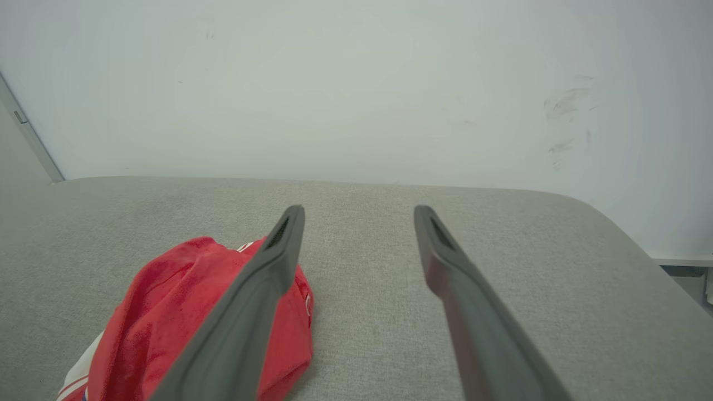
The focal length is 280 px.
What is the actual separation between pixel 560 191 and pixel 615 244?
12.83 inches

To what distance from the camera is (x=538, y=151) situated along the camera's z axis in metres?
0.587

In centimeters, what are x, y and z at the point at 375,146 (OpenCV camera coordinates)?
(4.8, -11.8, 63.2)

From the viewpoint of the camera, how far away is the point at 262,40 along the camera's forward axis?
0.552m

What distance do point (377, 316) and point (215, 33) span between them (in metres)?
0.626

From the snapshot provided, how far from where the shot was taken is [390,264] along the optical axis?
11.99 inches

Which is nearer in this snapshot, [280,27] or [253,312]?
[253,312]

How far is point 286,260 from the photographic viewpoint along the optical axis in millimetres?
84

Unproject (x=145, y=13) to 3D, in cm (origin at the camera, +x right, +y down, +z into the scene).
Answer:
(-44.3, -38.8, 55.3)

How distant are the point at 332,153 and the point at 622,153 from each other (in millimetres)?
637

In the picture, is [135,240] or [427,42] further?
[427,42]

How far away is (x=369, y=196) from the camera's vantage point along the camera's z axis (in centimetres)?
44.3

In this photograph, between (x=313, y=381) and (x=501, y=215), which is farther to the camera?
(x=501, y=215)

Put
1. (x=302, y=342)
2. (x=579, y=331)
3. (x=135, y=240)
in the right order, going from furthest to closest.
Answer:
(x=135, y=240) → (x=579, y=331) → (x=302, y=342)

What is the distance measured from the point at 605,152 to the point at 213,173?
36.85 inches

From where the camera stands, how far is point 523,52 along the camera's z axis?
50.2 centimetres

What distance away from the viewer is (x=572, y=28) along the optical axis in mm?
471

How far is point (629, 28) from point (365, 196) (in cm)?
56.4

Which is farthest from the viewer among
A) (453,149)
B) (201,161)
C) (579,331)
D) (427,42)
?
(201,161)

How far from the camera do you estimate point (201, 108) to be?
64.3 centimetres

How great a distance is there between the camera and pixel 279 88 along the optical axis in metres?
0.595

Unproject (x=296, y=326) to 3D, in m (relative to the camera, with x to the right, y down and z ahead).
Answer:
(-0.045, 0.100, 0.207)

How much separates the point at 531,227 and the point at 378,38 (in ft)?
1.413
